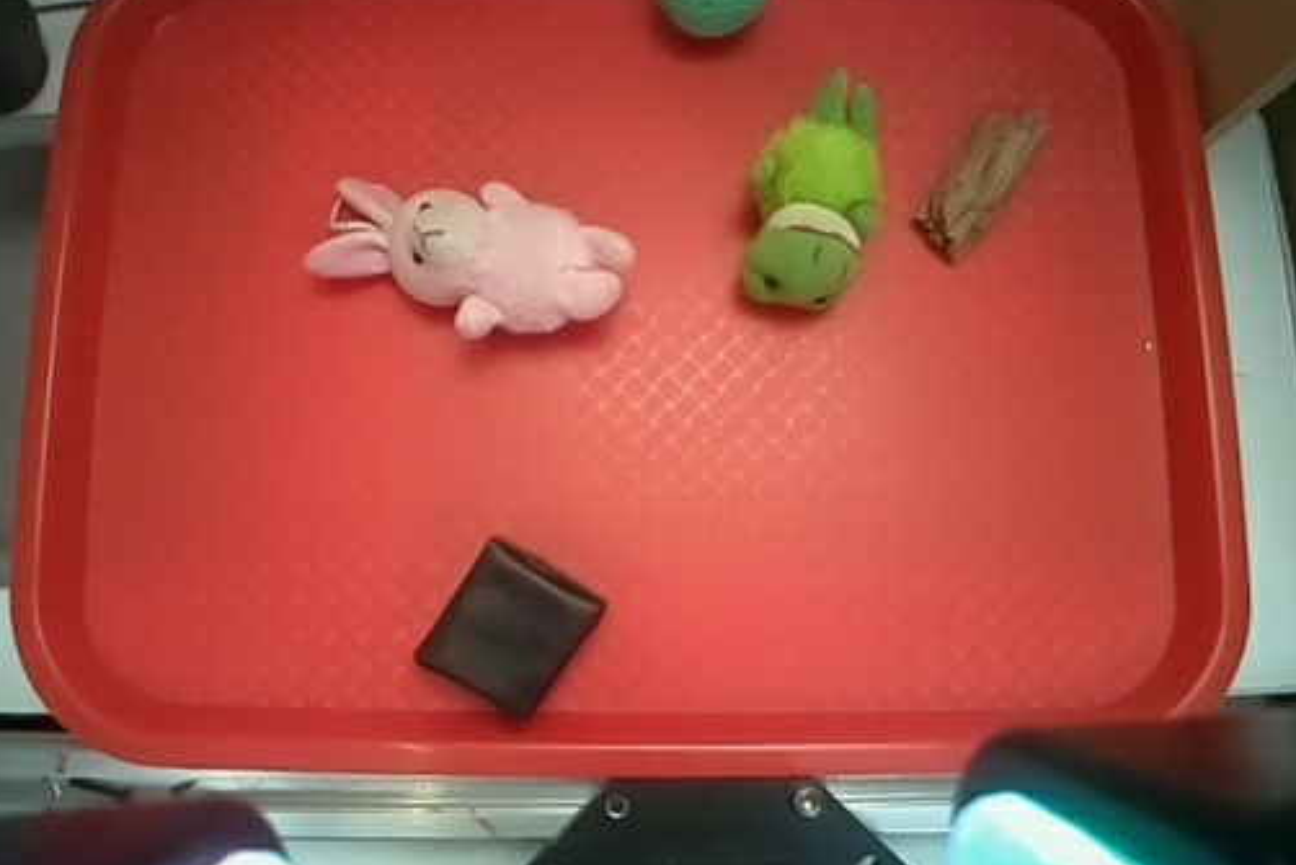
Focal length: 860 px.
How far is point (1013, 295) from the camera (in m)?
0.30
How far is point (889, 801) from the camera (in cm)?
27.9
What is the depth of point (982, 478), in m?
0.29
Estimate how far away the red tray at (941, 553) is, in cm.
29.4
